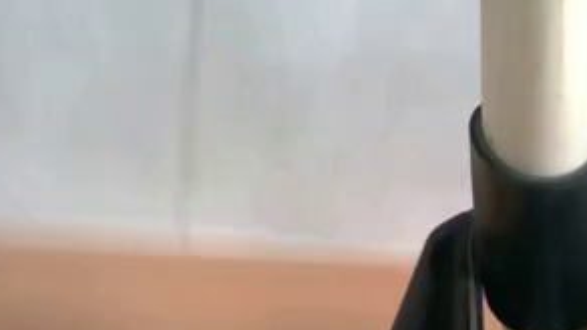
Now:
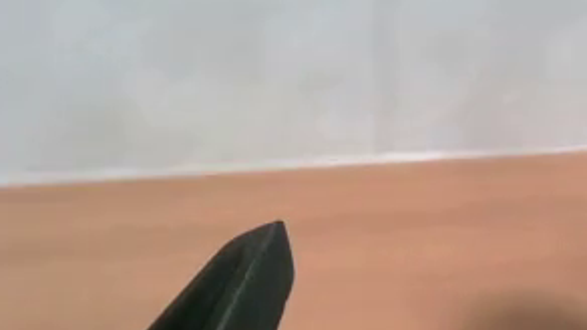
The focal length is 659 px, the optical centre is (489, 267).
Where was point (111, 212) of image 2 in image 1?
out of view
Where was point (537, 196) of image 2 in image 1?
[359, 305]
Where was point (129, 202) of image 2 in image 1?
out of view
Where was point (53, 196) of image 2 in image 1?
out of view
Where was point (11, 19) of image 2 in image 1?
out of view
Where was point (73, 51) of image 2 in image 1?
out of view
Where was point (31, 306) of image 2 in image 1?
out of view
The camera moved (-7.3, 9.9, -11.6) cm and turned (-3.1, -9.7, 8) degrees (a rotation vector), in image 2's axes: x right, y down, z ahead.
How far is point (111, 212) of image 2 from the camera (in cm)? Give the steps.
Same point in image 1: out of view, so can't triangulate
Depth by eye ≈ 67.6 cm
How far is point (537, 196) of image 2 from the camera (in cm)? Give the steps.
Same point in image 1: (359, 305)
Lens distortion: small
With the camera's turn undone = (359, 305) rotated by (3.1, 9.7, -8) degrees = (476, 279)
Parallax in y = 279 - 196 = 83 px
Pixels from centre = 279 - 267 = 12 px
Depth = (focal length * move down - pixels from centre * move ahead) / parallax = (659 * 9.9 - 12 * (-11.6)) / 83 = (6524.1 - (-139.2)) / 83 = 6663.3 / 83 = 80.3 cm
